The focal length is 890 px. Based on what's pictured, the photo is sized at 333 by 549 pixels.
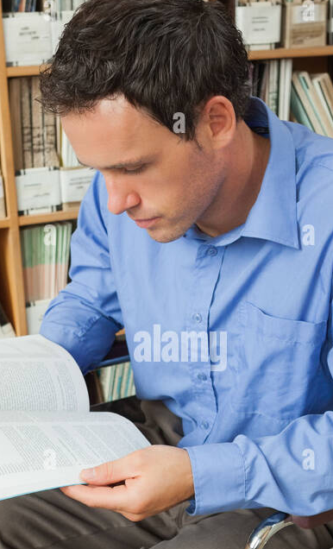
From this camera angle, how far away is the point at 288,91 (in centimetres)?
234

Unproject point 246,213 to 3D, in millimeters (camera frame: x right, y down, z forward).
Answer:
(115, -86, 1294)

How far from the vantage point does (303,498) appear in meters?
1.07

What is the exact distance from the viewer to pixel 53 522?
1.31 metres

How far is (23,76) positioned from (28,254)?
413mm

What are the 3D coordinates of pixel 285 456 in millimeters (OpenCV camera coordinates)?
(149, 227, 1093)

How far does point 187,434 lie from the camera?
139 centimetres

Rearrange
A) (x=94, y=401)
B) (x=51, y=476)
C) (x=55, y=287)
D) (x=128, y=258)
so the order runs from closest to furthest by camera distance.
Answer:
(x=51, y=476) → (x=128, y=258) → (x=94, y=401) → (x=55, y=287)

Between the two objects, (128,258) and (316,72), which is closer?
(128,258)

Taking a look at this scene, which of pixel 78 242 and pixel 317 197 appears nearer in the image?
pixel 317 197

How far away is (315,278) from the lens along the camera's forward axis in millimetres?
1203

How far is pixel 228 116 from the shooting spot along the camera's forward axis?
1188 millimetres

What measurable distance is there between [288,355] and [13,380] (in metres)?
0.39

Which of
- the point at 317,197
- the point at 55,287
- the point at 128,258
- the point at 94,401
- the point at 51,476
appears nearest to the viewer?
the point at 51,476

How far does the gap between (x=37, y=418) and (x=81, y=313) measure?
1.15 feet

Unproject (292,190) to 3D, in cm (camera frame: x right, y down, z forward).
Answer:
(17, -11, 123)

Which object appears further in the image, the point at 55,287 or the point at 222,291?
the point at 55,287

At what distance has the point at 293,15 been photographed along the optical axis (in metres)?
2.26

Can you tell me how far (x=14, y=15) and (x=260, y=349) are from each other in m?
1.12

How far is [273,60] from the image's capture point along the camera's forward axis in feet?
7.57

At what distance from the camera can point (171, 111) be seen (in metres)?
1.12

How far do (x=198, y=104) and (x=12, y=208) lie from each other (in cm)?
106

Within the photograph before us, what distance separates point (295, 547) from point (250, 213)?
1.53 feet
